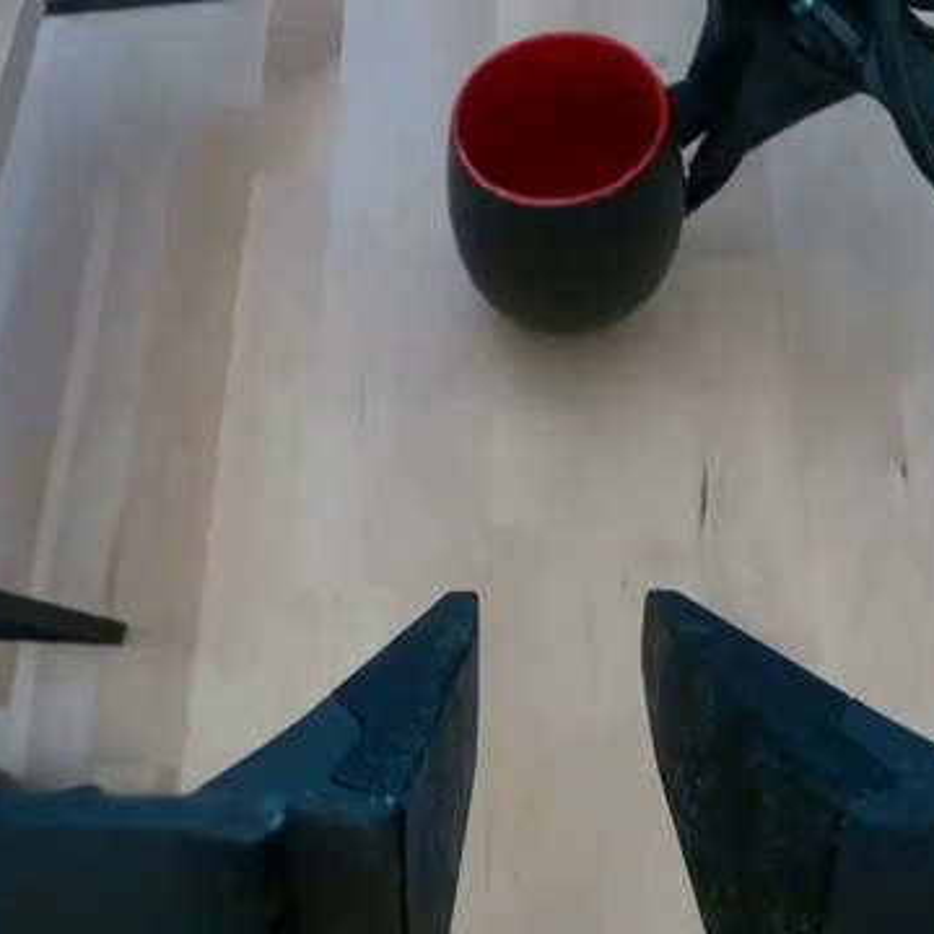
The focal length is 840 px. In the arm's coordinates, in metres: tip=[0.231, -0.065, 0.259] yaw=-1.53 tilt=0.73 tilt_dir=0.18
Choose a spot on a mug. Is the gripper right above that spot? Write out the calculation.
Mug: at (566, 172)
Going straight down, the gripper lands at: (581, 747)
Gap right in the picture ≈ 0.005 m
Gap up in the picture ≈ 0.247 m
Picture right, in the arm's axes = (cos(yaw), sin(yaw)) = (cos(-1.53), sin(-1.53)) = (0.041, -0.999)
Picture up, in the arm's axes = (-sin(yaw), cos(yaw)) = (0.999, 0.041)
Move = gap right × picture right + gap up × picture up = 0.005 × (0.041, -0.999) + 0.247 × (0.999, 0.041) = (0.247, 0.005) m
Target = tip + move = (0.231, -0.065) + (0.247, 0.005) = (0.478, -0.060) m
Distance to move = √(0.247² + 0.005²) = 0.247 m
Lined up (within 0.02 m)? 0.247 ≥ 0.02, so no
